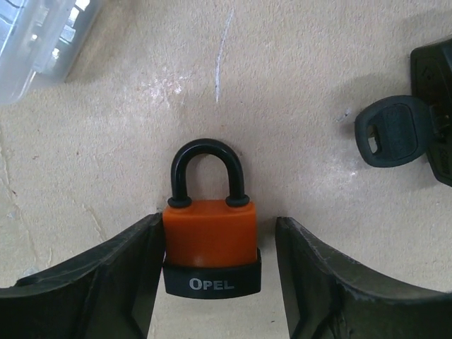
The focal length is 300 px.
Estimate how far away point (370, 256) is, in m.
0.156
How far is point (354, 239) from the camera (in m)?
0.153
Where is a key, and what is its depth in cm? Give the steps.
Location: (393, 123)
Edges: (355, 136), (432, 126)
Span in the image = √((432 - 355)² + (136 - 126)²) = 78 px
Physical span ≈ 2.8 cm
Distance from the camera = focal length · physical span / span in the image = 300 · 2.8 / 78 = 10.8 cm
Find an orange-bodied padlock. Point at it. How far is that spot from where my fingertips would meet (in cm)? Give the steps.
Where the fingertips would meet: pixel (220, 222), depth ≈ 14.8 cm
Orange-bodied padlock: pixel (212, 263), depth ≈ 13.5 cm
Ahead = object depth - fingertip depth = 13.5 - 14.8 = -1.3 cm
Right of the fingertips ≈ -0.3 cm
Down from the fingertips ≈ 1.6 cm
Straight-line distance = √(ahead² + right² + down²) = √((-1.3)² + (-0.3)² + 1.6²) = 2.1 cm
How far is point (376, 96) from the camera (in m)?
0.128
